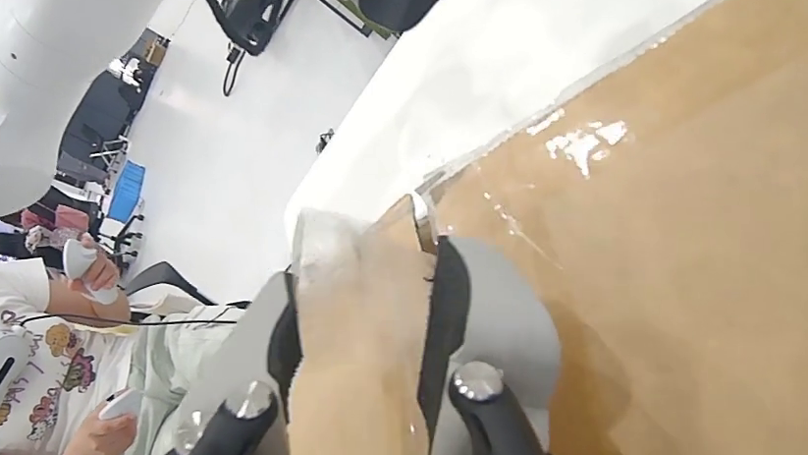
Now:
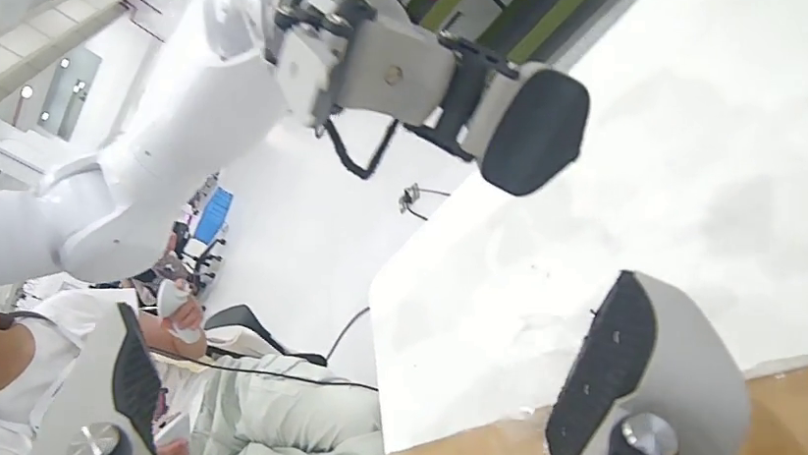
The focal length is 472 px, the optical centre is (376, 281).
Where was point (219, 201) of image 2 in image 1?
[131, 176]
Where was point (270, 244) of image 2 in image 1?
[191, 213]
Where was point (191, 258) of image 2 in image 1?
[109, 239]
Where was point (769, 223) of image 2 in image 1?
hidden
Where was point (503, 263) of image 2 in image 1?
[410, 156]
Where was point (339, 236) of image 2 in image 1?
[262, 194]
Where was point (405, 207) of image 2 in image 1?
[326, 155]
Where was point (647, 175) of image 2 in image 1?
[534, 44]
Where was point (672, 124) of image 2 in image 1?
out of view
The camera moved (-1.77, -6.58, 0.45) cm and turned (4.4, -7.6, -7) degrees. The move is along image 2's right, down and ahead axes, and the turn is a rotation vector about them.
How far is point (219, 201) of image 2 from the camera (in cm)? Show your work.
Same point in image 1: (131, 176)
Lens distortion: small
Corrected for the turn = (131, 176) rotated by (-4.4, 7.6, 7) degrees = (220, 195)
Shift in y = 195 - 201 = -6 px, too small to triangulate
Estimated depth: about 441.8 cm
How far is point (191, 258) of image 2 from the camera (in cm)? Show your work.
Same point in image 1: (109, 239)
Lens distortion: small
Corrected for the turn = (109, 239) rotated by (-4.4, 7.6, 7) degrees = (192, 250)
Shift in y = 250 - 258 = -8 px, too small to triangulate
Estimated depth: about 407.3 cm
